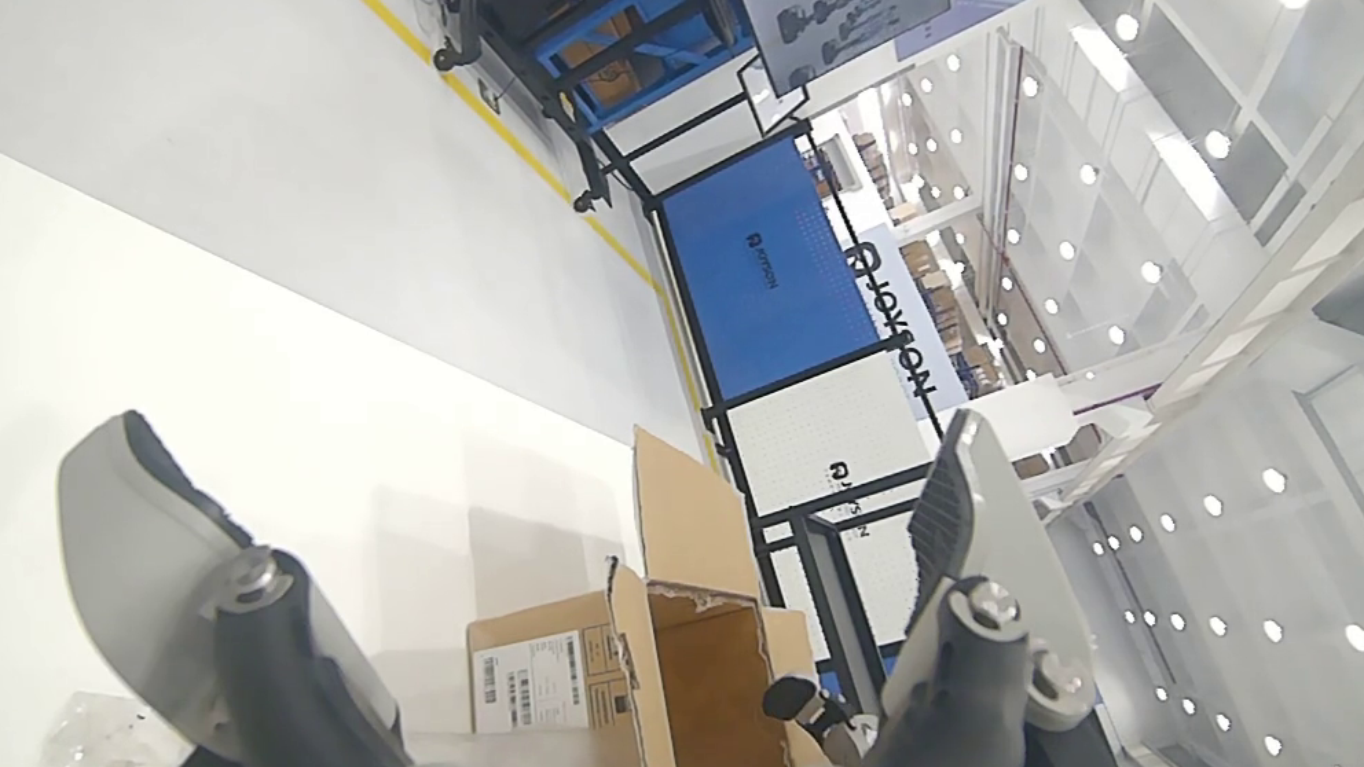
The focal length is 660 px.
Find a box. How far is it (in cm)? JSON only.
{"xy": [663, 755], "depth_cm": 42.1}
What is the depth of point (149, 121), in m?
1.202
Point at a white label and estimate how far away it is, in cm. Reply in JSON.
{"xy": [528, 683], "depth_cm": 47.8}
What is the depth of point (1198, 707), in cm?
584.4
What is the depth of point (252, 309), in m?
0.456
